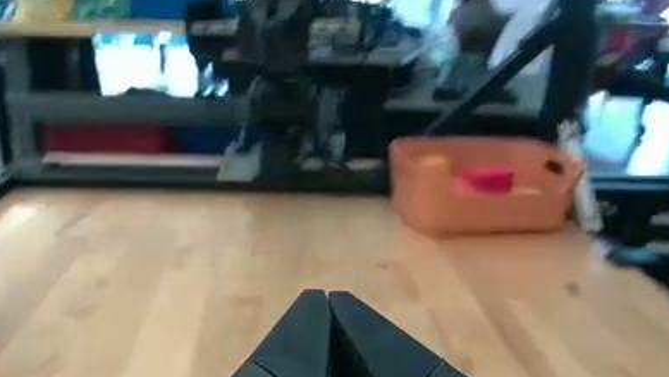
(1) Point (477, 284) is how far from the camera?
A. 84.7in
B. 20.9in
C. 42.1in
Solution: B
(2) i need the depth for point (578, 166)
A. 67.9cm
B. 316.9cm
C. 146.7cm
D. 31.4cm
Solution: A
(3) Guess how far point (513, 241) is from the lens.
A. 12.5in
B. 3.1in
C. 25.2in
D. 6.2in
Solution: C
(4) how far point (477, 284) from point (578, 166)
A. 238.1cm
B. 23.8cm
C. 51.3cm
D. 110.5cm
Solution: B
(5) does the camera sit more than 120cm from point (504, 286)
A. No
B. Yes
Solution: A
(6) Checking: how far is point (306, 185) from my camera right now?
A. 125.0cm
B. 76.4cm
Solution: B
